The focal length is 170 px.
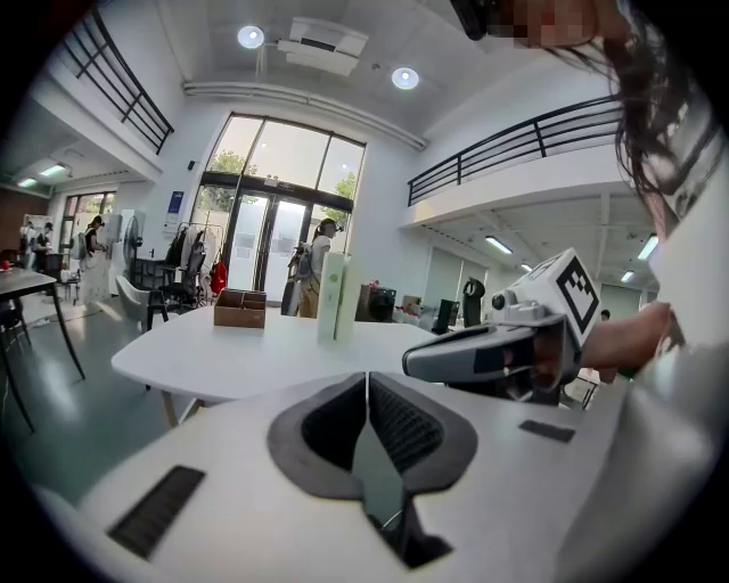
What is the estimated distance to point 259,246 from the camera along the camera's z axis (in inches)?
125.09

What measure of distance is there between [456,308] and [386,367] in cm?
477.2

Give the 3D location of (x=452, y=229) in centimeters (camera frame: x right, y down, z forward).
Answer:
(222.4, -149.3, 391.8)

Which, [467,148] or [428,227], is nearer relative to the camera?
[467,148]

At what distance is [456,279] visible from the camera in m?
5.13

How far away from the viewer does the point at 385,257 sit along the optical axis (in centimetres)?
400.8

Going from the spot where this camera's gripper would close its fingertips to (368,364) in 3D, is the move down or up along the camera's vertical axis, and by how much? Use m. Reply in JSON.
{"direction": "down", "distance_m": 0.170}

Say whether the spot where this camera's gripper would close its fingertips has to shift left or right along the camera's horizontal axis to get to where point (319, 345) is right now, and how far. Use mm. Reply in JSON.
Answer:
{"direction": "left", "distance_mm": 160}

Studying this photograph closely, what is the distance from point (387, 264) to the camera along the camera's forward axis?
13.286 ft

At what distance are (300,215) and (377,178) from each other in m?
2.04

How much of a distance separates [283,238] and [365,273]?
1955mm

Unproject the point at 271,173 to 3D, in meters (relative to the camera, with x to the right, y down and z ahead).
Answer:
(-2.019, -2.503, 3.041)

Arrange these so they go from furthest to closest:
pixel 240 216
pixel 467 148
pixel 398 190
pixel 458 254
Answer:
pixel 458 254, pixel 398 190, pixel 240 216, pixel 467 148

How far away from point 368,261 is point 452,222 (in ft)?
7.05

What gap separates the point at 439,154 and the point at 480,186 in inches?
75.03

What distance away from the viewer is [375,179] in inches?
144.80

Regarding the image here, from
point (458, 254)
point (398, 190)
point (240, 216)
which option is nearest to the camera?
point (240, 216)

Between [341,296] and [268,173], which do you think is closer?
[341,296]

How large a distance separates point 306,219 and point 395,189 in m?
2.28

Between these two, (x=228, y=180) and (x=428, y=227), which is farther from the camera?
(x=428, y=227)

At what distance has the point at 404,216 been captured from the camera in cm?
382.2

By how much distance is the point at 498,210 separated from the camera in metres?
2.38

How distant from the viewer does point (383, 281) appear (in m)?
4.05

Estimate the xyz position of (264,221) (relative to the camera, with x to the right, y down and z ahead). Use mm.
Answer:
(-2080, -1401, 3146)

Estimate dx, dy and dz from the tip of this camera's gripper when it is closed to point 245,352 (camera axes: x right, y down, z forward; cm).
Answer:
(-33.7, 12.4, 29.1)

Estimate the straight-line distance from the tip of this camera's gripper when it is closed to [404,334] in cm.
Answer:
77.5

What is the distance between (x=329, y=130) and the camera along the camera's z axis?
3.29 metres
